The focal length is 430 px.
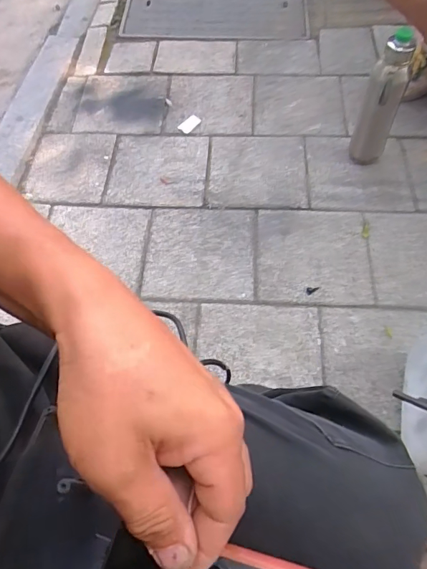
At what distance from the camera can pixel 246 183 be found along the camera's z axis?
3.460ft

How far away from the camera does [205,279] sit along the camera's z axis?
928mm

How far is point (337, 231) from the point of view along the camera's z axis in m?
0.955

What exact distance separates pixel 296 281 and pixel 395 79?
44.8 centimetres

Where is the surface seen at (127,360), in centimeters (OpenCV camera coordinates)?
(-4.0, 3.6, 20.1)

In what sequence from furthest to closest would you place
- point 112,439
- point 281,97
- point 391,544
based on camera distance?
point 281,97 → point 391,544 → point 112,439

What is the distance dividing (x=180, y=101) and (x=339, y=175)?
1.654ft

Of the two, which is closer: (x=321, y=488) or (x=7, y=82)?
(x=321, y=488)

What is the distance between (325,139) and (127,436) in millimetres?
1071

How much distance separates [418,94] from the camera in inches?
44.67

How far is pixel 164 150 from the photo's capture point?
1.124 m

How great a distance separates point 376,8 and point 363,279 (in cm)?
95.4

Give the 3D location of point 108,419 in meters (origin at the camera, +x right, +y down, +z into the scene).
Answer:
(-0.048, 0.061, 0.196)

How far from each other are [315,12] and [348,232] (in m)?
0.876

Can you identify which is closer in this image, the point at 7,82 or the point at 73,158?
the point at 73,158

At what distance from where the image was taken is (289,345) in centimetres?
85.5

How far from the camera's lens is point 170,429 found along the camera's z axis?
197mm

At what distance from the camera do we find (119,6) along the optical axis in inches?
57.67

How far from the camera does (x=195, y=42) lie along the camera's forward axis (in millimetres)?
1310

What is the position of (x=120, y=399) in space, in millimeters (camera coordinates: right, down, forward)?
(-43, 52, 197)

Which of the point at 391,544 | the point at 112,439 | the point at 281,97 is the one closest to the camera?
the point at 112,439

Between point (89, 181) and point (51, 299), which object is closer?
point (51, 299)

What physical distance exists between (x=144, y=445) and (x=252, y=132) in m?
1.060
